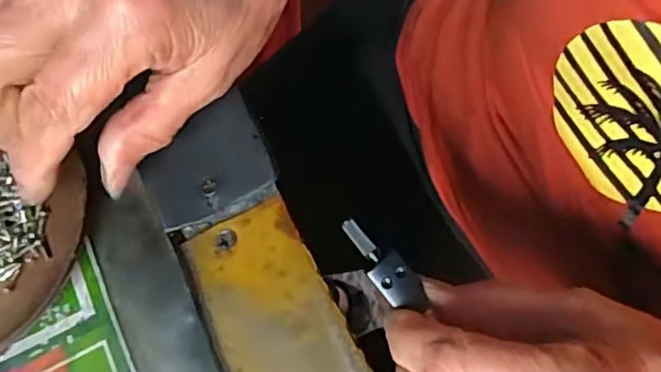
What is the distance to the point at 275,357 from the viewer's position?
0.23 meters

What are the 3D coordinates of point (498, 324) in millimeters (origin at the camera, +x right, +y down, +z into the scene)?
(55, 46, 205)

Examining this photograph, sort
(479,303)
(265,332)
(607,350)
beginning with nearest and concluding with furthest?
(607,350) → (479,303) → (265,332)

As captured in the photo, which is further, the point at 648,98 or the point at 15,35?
the point at 648,98

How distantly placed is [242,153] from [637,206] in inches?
6.50

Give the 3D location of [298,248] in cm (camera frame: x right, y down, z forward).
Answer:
(-1.3, 2.5, 24.7)

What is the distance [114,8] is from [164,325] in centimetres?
11.5

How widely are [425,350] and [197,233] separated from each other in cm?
10.6

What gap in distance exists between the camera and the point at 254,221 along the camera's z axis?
0.25m

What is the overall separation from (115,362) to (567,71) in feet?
0.69

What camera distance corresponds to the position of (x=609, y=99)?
24.3cm

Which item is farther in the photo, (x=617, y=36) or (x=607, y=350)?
(x=617, y=36)

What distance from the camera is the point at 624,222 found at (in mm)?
264

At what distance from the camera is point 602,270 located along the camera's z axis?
0.918ft

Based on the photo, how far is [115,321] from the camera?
0.764 feet

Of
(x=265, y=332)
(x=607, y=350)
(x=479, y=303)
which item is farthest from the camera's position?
(x=265, y=332)

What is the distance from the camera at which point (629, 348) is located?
0.597 ft

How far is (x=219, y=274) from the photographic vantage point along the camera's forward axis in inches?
9.55

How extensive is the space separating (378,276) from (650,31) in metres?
0.13

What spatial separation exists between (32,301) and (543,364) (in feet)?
0.58

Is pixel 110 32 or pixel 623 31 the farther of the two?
pixel 623 31

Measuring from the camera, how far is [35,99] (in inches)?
7.52

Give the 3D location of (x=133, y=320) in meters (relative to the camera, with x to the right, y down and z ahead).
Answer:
(-0.074, 0.050, 0.232)
